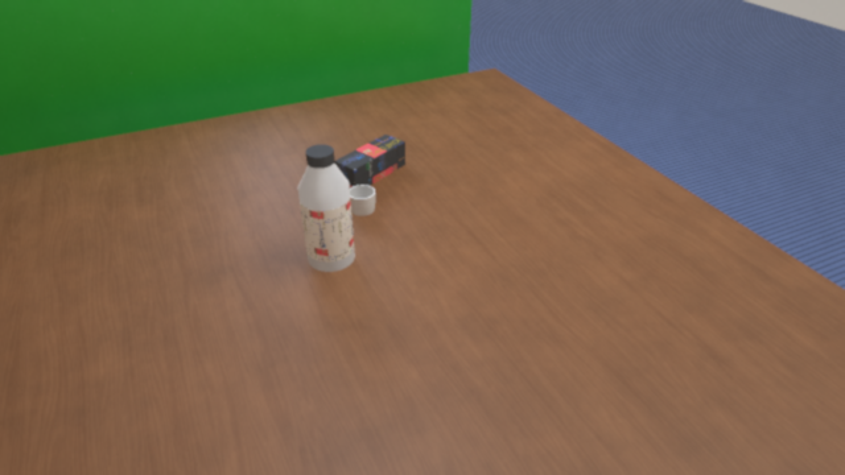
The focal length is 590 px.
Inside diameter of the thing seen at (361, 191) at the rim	3 centimetres
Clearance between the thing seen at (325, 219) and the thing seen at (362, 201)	6 centimetres
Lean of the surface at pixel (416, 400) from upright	90°
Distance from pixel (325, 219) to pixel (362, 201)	13 centimetres
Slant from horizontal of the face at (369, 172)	90°
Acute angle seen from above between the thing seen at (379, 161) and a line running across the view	51°
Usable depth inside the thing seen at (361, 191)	2 centimetres
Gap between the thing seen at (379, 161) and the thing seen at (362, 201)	2 centimetres
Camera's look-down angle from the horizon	36°
